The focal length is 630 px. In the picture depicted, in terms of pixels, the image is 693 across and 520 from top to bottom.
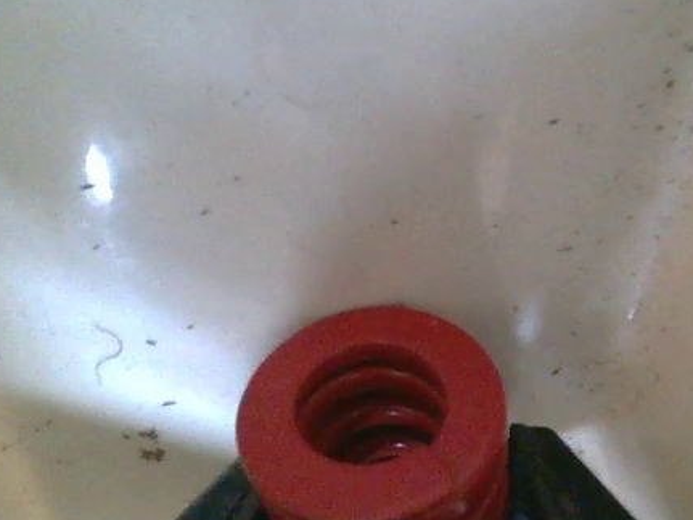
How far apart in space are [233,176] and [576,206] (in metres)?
0.041

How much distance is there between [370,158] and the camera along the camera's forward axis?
69 millimetres

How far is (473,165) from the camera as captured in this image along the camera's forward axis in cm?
7.0

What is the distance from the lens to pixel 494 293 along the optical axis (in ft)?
0.275

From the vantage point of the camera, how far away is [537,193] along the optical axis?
7.3 centimetres

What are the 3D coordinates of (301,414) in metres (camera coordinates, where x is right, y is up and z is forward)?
(-0.006, -0.019, 0.079)

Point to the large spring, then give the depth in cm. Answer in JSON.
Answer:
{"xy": [370, 419], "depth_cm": 8.8}

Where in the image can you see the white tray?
[357, 105]

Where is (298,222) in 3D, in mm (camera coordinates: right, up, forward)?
(-5, 4, 72)

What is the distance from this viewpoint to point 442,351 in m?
0.080

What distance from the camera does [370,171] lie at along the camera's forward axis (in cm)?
6.9

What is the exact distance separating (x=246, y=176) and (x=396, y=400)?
3.8 cm

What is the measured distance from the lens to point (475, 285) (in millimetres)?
83

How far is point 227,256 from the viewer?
75 millimetres

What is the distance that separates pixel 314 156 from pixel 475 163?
0.018m

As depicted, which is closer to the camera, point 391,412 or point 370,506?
point 370,506
